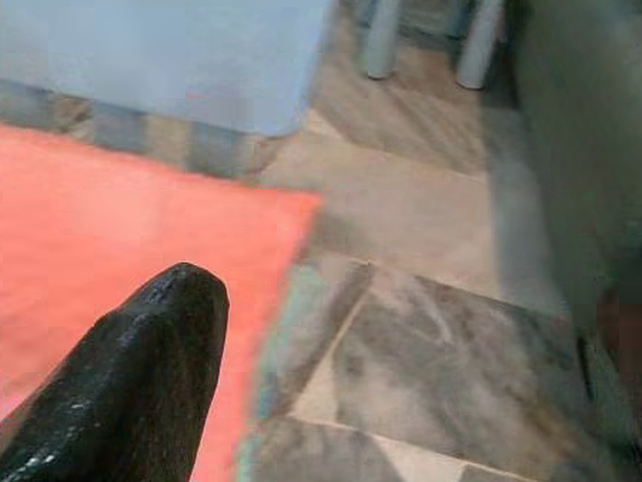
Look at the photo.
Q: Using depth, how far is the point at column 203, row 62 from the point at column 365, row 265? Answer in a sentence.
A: The actual distance between the point at column 203, row 62 and the point at column 365, row 265 is close to 62.3cm.
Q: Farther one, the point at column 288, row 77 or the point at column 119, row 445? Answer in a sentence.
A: Seen from the camera, of the point at column 288, row 77 and the point at column 119, row 445 the further one is the point at column 288, row 77.
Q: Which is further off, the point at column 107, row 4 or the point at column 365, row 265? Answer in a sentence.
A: For the point at column 107, row 4 versus the point at column 365, row 265, the deeper object is the point at column 365, row 265.
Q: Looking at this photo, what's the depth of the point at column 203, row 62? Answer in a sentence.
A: The distance between the lens and the point at column 203, row 62 is 48.7cm.
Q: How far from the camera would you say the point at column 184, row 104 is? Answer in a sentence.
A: In camera coordinates, the point at column 184, row 104 has a depth of 51.4cm.
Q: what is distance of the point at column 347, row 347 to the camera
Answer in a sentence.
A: The point at column 347, row 347 appears at a camera distance of 93.5cm.
